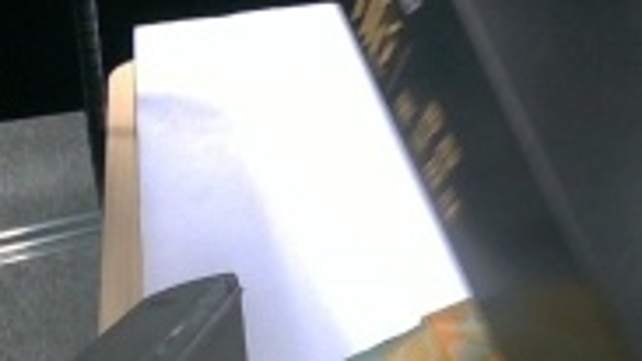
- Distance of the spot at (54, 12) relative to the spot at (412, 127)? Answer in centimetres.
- It's about 136.1 cm.
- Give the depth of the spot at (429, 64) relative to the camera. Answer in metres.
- That's 0.162 m.
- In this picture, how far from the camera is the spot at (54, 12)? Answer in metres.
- I'd say 1.430 m.
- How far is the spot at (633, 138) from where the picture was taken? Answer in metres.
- Roughly 0.139 m.
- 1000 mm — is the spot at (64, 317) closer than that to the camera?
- no
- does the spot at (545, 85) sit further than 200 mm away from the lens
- no
